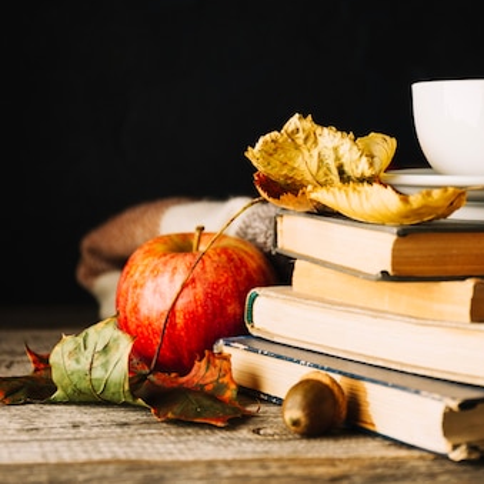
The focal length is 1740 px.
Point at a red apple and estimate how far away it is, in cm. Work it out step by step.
Location: (196, 299)
Opposite edges: (129, 334), (257, 247)
Size in the image = sqrt((257 - 129)^2 + (334 - 247)^2) = 155 px
Physical size: about 8.5 cm
Distance from the camera = focal length * physical size / size in the image = 1740 * 8.5 / 155 = 95.4 cm
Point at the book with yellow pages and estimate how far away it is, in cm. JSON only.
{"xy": [479, 409], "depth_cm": 76.9}
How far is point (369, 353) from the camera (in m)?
0.829
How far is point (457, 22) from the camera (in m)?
1.346
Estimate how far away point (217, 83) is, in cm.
133.0
